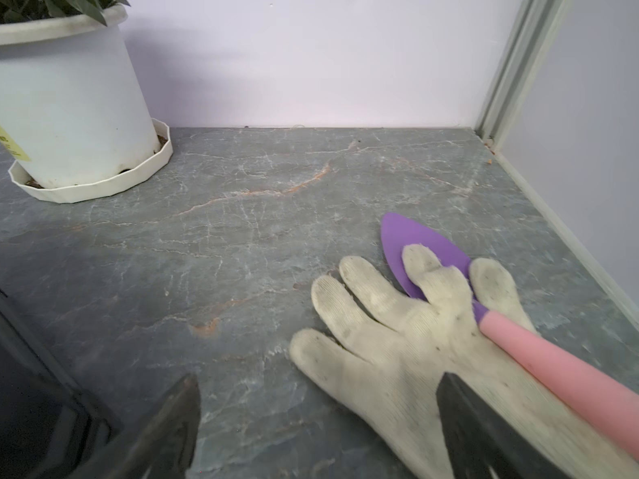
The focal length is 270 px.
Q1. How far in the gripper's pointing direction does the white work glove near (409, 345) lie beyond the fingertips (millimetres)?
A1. 59 millimetres

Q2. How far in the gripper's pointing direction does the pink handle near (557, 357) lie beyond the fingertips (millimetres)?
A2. 48 millimetres

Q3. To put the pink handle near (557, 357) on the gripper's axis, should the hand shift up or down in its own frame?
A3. Down

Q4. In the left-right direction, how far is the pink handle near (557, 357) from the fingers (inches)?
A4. 5.3 inches to the right

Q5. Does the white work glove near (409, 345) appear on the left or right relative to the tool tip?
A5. Right

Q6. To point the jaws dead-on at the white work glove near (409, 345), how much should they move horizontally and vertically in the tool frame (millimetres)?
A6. 56 millimetres to the right, 43 millimetres down

